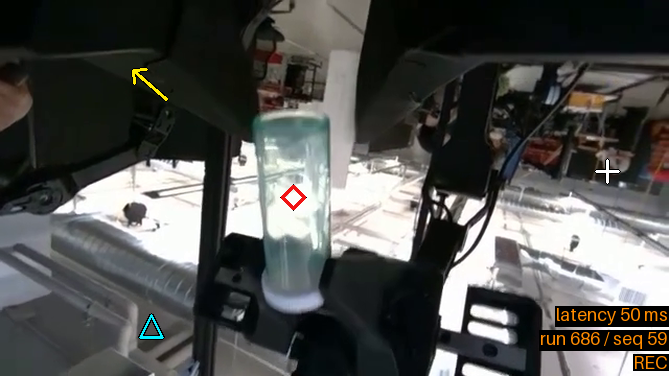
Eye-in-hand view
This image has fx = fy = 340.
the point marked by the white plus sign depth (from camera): 493 cm.
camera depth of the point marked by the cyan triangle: 307 cm.
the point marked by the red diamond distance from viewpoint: 11 cm.
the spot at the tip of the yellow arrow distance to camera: 6 cm.
